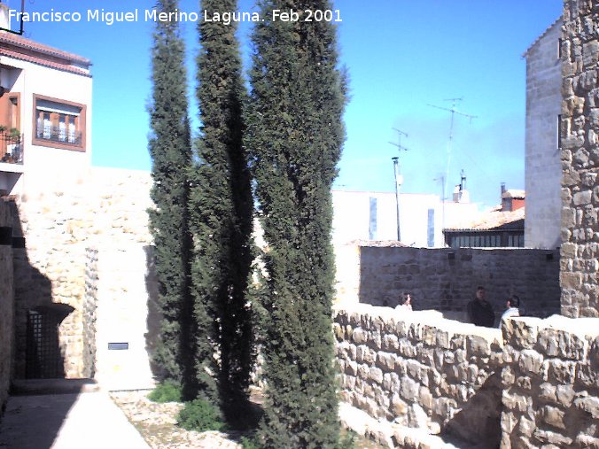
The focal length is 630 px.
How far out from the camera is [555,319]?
15.6 ft

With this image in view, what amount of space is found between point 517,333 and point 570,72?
13.3 ft

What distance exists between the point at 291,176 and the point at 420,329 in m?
1.97

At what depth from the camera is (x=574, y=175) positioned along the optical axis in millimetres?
7391

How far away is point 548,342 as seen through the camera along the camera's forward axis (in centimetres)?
440

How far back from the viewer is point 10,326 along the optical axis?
10.9 meters

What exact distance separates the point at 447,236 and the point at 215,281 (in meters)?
16.2

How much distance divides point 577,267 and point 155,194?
7.07m

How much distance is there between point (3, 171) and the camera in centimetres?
1673

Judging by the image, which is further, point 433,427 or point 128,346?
point 128,346

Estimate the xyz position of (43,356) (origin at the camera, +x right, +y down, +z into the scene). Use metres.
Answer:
(-5.66, 2.92, 13.98)

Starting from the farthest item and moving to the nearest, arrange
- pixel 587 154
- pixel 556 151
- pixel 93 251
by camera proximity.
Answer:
pixel 556 151 > pixel 93 251 > pixel 587 154

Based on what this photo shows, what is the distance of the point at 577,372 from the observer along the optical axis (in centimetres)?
413

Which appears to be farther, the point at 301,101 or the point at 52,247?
the point at 52,247

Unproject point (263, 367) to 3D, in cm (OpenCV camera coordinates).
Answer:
(-37, 145, 644)

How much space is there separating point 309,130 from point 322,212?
0.83 metres

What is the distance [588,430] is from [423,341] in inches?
80.9

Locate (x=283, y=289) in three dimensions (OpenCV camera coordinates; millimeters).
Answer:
(-153, 638, 6223)

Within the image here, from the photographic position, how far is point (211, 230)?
8633 millimetres

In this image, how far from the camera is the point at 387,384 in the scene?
21.9 feet

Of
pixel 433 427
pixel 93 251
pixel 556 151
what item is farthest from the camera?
pixel 556 151

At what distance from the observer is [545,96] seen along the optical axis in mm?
17312
